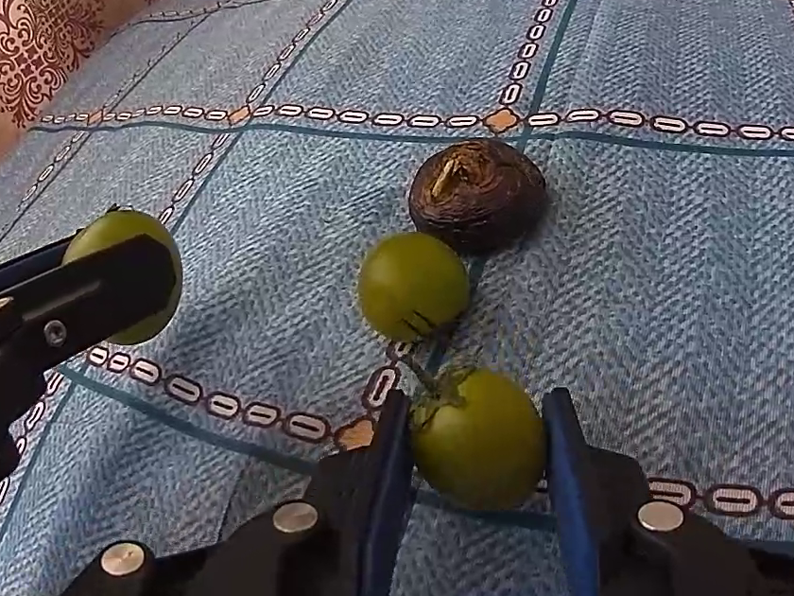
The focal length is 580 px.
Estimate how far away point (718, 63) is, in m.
0.214
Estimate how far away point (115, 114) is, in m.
0.284
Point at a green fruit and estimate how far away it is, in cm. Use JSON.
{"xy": [412, 280], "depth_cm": 14.5}
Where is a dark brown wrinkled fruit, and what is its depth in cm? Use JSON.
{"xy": [474, 195], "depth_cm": 16.6}
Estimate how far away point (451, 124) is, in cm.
22.1
